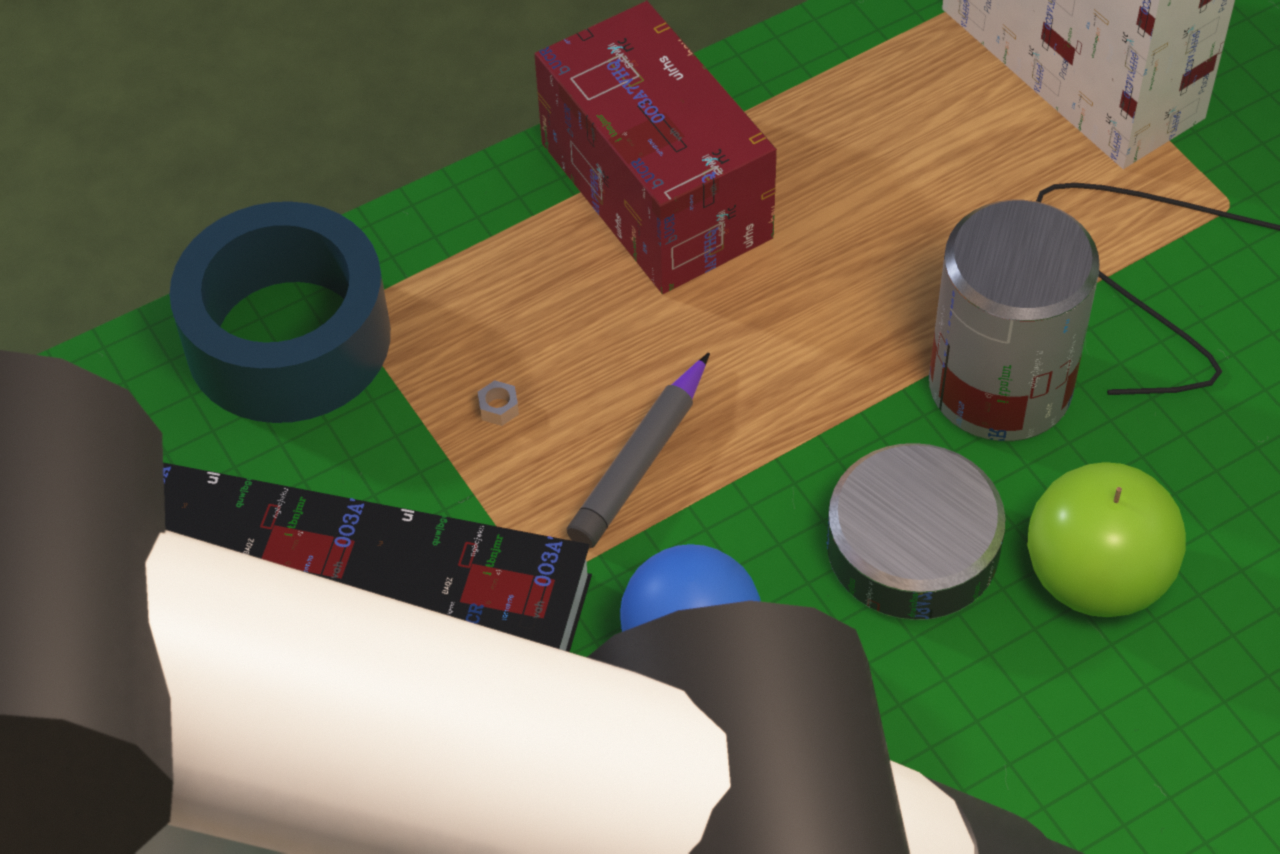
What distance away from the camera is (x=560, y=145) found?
1.333 meters

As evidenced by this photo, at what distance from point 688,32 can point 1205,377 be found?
1.453 meters

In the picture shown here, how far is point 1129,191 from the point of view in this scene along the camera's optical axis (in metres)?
1.328

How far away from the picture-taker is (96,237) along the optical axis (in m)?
2.492

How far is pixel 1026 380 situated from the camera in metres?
1.192

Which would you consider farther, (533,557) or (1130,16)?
(1130,16)

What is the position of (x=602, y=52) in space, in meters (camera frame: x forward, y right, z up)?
(1.298, -0.020, 0.199)

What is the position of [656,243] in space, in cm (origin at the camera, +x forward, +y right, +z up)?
(126.8, 0.9, 9.5)

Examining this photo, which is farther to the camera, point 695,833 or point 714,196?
point 714,196

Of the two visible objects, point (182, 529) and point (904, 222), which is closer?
point (182, 529)

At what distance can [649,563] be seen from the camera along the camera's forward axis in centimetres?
113.9

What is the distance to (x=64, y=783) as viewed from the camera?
0.537 m

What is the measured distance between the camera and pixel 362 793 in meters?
0.581

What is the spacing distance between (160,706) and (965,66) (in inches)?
36.57

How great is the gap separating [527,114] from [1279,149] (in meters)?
1.327

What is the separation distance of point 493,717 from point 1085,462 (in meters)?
0.690

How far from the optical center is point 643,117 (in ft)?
4.171
